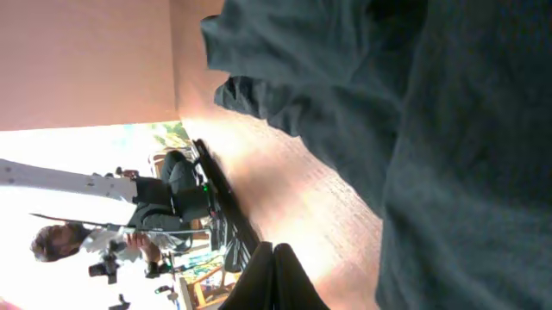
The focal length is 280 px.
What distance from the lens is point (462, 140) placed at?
10.8 centimetres

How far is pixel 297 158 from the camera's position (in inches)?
11.23

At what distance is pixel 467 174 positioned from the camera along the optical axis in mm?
107

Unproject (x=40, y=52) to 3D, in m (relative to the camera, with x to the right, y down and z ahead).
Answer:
(-0.622, -0.273, 0.741)

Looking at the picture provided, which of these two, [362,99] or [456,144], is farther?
[362,99]

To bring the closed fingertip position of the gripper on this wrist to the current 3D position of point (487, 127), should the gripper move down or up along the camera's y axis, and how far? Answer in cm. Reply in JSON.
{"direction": "up", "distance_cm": 4.4}

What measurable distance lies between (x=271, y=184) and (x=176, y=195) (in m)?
0.233

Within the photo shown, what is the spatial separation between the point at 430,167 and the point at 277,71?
6.16 inches

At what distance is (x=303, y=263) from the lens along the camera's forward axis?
0.995 feet

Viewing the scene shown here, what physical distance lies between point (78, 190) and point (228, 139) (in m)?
0.233

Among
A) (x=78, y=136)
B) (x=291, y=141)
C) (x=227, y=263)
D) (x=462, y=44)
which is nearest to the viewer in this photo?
(x=462, y=44)

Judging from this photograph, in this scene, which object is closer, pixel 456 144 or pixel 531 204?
pixel 531 204

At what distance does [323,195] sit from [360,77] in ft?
0.403

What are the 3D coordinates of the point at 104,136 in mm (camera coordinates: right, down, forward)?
(-1382, -144, 2278)

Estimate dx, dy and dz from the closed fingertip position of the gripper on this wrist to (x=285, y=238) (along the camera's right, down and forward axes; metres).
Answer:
(0.015, 0.066, 0.238)

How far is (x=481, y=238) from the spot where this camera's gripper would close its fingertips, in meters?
0.081

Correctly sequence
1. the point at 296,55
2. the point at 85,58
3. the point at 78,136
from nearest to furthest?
the point at 296,55 < the point at 85,58 < the point at 78,136

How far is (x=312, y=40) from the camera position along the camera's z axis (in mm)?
191

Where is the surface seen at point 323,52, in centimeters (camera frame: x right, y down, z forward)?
(3.3, -6.7, 18.4)

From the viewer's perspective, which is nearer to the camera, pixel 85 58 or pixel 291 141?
pixel 291 141

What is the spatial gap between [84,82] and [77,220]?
0.569 metres

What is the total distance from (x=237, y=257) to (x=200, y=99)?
0.359m

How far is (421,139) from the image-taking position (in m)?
0.126

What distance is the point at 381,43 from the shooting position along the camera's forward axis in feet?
0.479

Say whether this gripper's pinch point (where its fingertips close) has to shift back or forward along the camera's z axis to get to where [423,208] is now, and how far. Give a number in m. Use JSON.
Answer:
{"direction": "forward", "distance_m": 0.036}

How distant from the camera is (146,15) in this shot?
32.17 inches

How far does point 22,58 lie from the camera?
2.392 ft
